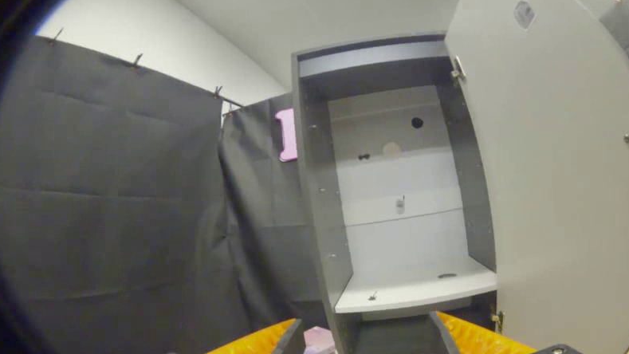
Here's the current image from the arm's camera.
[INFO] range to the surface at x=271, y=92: 221.1 cm
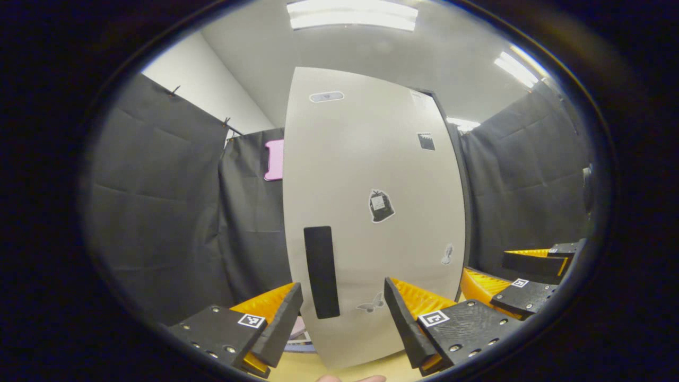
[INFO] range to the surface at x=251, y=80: 130.7 cm
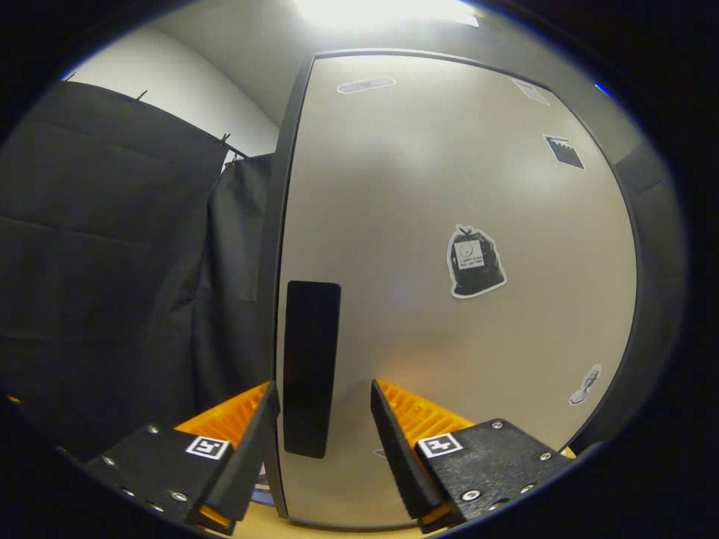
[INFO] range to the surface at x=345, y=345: 15.7 cm
